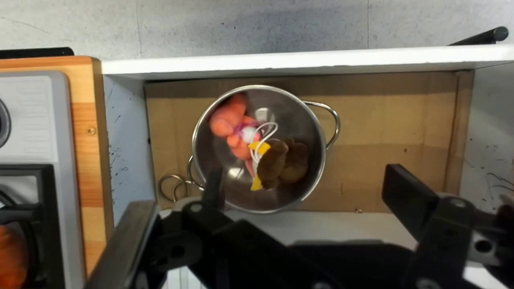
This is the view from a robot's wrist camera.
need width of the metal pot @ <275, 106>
12.1 centimeters.
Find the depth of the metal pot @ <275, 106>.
28.6 centimeters.
